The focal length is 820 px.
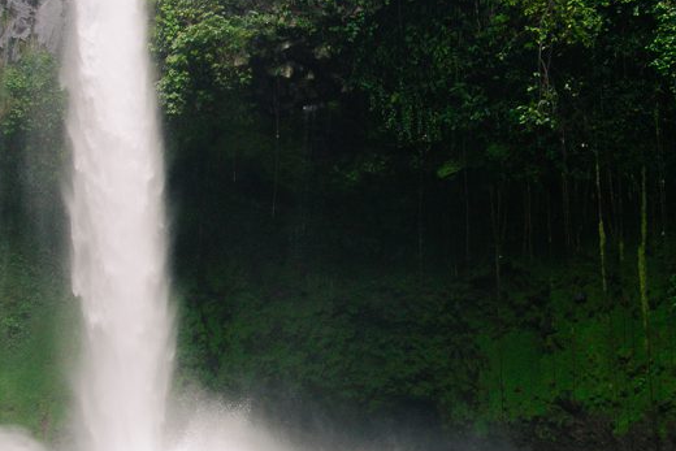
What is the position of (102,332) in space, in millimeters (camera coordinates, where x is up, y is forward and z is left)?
(-2054, 15554, 4491)

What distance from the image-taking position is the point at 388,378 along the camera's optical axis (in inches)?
628

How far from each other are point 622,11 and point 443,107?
10.5 feet

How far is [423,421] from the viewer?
15.8 m

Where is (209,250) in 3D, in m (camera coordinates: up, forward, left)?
(-0.55, 17.10, 2.66)

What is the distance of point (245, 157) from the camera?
52.8 feet

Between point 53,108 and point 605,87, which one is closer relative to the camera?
point 605,87

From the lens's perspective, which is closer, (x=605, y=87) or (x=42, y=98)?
(x=605, y=87)

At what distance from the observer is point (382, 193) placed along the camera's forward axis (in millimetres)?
15913

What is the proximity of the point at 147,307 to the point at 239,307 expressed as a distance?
2.03 meters

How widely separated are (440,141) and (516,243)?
2.48m

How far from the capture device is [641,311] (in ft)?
46.3

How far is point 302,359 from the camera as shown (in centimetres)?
1645

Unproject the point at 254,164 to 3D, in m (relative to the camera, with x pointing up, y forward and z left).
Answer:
(1.16, 16.17, 1.63)

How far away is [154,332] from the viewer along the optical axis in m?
15.7

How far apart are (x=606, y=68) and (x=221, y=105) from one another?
668 cm

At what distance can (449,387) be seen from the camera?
1558 centimetres

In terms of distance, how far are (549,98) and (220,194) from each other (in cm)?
684

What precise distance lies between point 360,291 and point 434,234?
189cm

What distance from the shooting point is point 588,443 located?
14.0m

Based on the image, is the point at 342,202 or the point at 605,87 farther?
the point at 342,202
